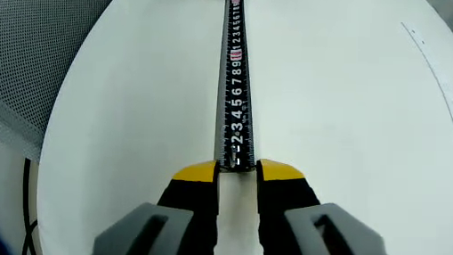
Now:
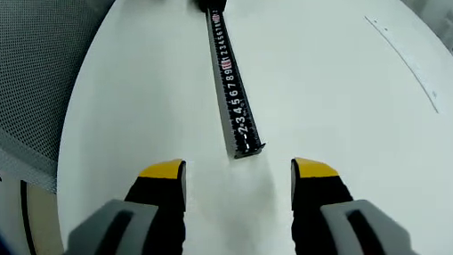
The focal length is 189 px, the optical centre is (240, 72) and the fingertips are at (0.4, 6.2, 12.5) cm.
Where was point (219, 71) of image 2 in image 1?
[226, 62]
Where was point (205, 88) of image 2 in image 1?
[207, 76]
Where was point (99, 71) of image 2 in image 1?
[102, 46]
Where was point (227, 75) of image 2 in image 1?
[234, 68]
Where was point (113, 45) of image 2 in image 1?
[122, 21]
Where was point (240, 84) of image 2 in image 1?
[247, 81]
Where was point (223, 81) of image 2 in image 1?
[228, 75]
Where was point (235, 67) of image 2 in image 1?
[245, 59]
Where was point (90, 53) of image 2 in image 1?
[98, 26]
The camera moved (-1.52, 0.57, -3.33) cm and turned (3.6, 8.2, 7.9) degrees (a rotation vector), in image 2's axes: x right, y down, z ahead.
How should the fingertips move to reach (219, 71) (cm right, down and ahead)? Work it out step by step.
Same point in image 1: (226, 62)
Lens distortion: small
Corrected for the turn = (226, 62) rotated by (-3.6, -8.2, -7.9) degrees = (198, 78)
Shift in x = 198 - 219 = -21 px
Pixels from centre = 198 - 240 = -42 px
Depth = (focal length * move right - pixels from centre * move ahead) / shift = (189 * (-1.52) - (-42) * (-3.33)) / (-21) = (-287.28 - 139.86) / (-21) = -427.14 / (-21) = 20.3 cm
Right of the camera = (x - centre x) * depth / focal length = (219 - 240) * 20.3 / 189 = -2.3 cm
Down from the camera = (y - centre y) * depth / focal length = (71 - 72) * 20.3 / 189 = -0.1 cm
Offset = (right, down, depth) - fingertips = (-2.3, -0.1, 20.3) - (0.4, 6.2, 12.5) = (-2.7, -6.3, 7.8) cm
Would closing now pinch that exact spot? no
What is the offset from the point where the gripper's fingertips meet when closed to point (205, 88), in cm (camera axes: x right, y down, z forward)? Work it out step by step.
Same point in image 1: (207, 76)
Lens distortion: small
Corrected for the turn = (207, 76) rotated by (-3.6, -8.2, -7.9) degrees = (180, 95)
Shift in x = 180 - 205 = -25 px
Pixels from centre = 180 - 240 = -60 px
Depth = (focal length * move right - pixels from centre * move ahead) / shift = (189 * (-1.52) - (-60) * (-3.33)) / (-25) = (-287.28 - 199.8) / (-25) = -487.08 / (-25) = 19.5 cm
Right of the camera = (x - centre x) * depth / focal length = (205 - 240) * 19.5 / 189 = -3.6 cm
Down from the camera = (y - centre y) * depth / focal length = (88 - 72) * 19.5 / 189 = 1.7 cm
Offset = (right, down, depth) - fingertips = (-3.6, 1.7, 19.5) - (0.4, 6.2, 12.5) = (-4.0, -4.5, 7.0) cm
Would closing now pinch that exact spot? no
